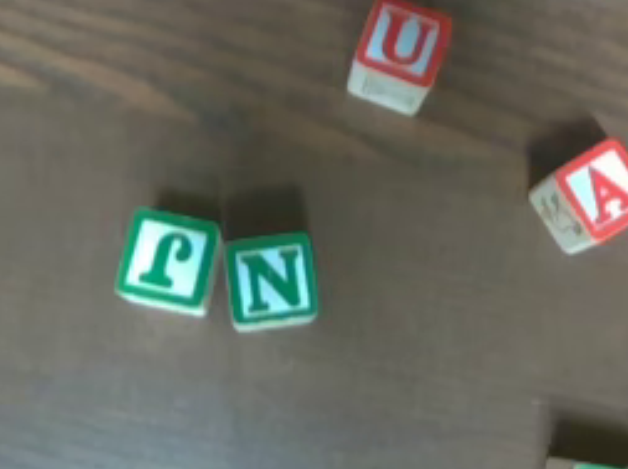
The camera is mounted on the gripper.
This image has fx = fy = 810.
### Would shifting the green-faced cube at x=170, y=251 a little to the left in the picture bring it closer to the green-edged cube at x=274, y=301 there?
No.

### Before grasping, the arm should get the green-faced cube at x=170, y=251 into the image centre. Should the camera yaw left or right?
Left.

